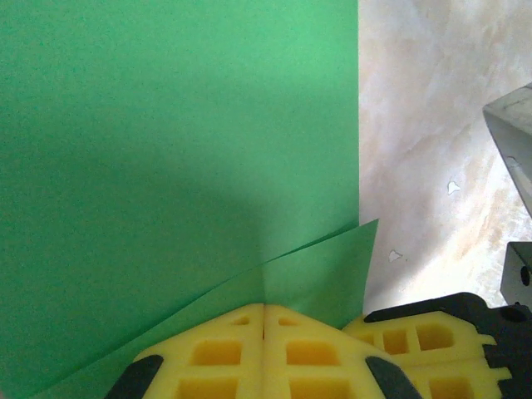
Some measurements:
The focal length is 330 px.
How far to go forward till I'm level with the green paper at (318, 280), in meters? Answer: around 0.015 m
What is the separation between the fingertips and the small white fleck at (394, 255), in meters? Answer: around 0.074 m
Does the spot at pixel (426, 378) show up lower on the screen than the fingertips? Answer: yes
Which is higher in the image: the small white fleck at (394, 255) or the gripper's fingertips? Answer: the small white fleck at (394, 255)
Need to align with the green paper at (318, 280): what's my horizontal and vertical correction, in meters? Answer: 0.018 m right and 0.002 m up
